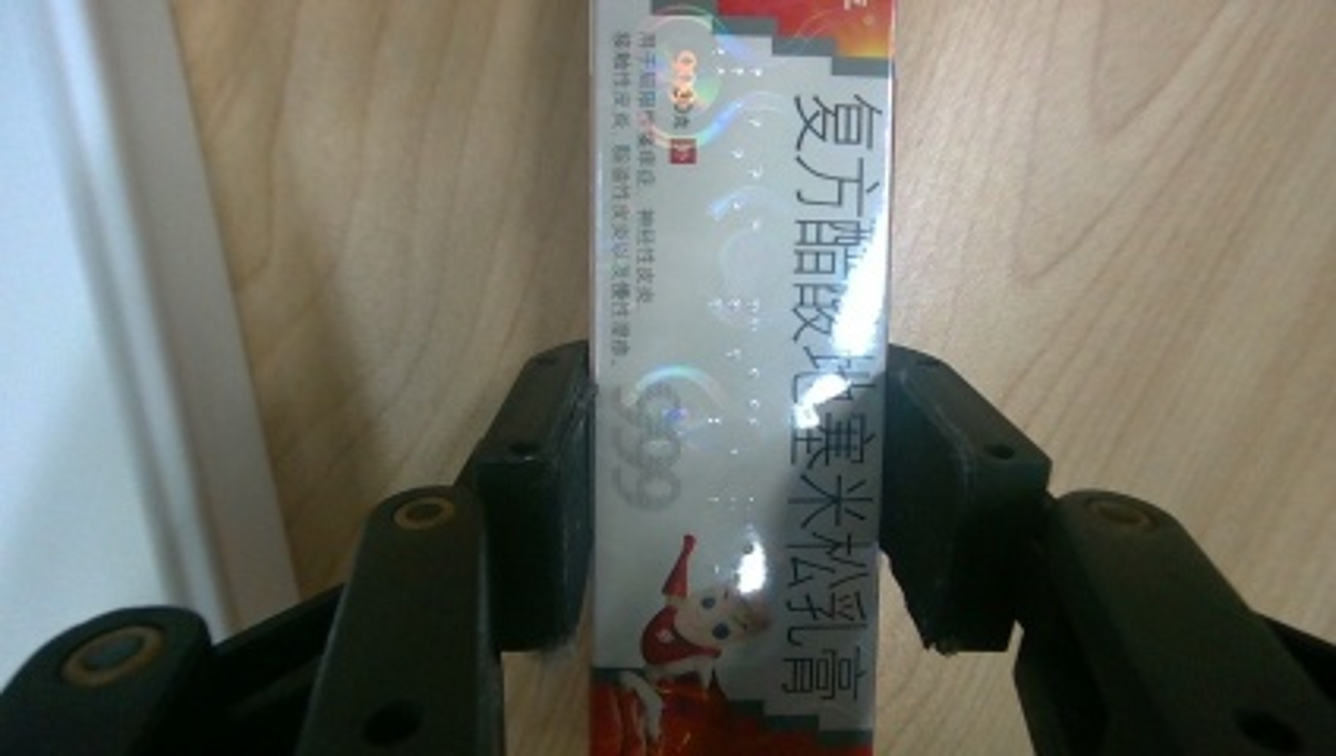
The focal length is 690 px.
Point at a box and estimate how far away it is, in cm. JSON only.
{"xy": [745, 111], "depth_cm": 8.7}
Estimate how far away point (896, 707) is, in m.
0.122
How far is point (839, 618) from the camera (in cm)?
9.1
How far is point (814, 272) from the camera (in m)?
0.088
